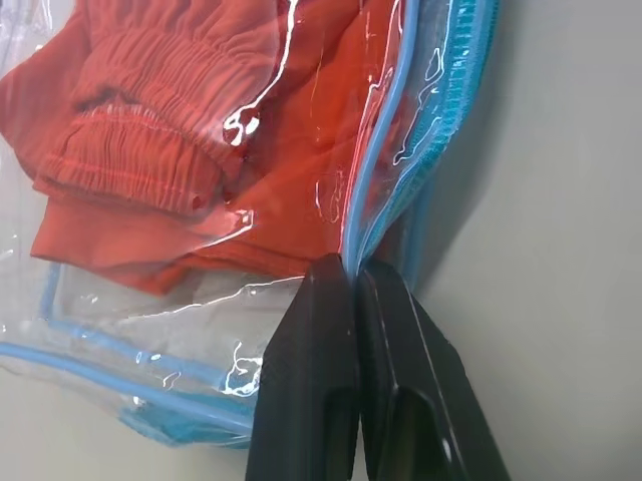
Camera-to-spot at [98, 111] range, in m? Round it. ~0.14 m
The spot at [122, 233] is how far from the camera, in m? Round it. ~0.14 m
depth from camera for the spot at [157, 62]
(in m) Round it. ~0.13 m
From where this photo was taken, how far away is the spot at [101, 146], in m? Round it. ~0.13 m
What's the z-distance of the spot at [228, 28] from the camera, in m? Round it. ~0.12 m
